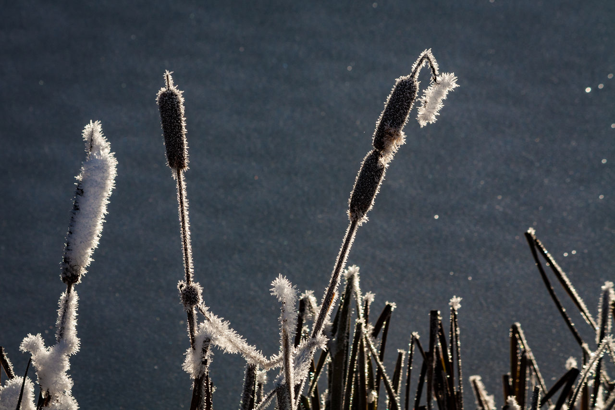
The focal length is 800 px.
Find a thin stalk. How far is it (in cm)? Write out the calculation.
Location: (186, 247)
Endpoints: (180, 170), (193, 347)
Apparent span = sqrt((193 - 180)^2 + (347 - 170)^2) = 177 px
True span: about 20.0 cm
Depth = focal length * true span / apparent span = 800 * 20.0 / 177 = 90.4 cm
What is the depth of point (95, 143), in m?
0.903
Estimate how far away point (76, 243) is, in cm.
84.6
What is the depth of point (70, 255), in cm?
84.3
